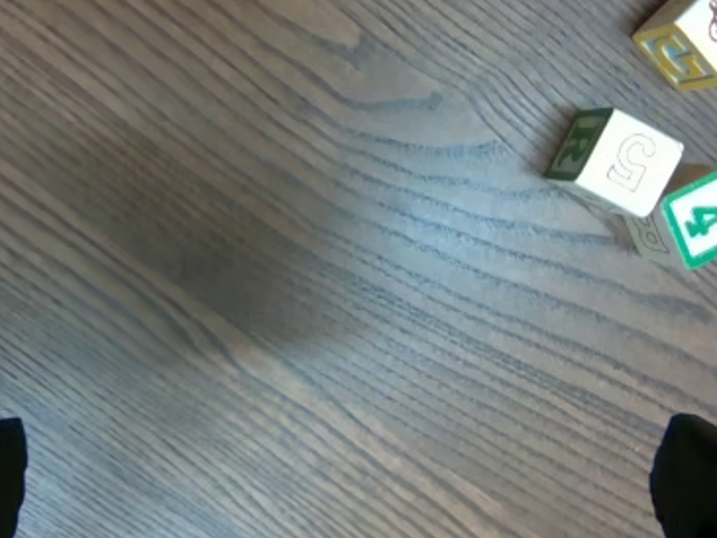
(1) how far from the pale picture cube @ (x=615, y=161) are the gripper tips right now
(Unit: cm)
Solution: 17.8
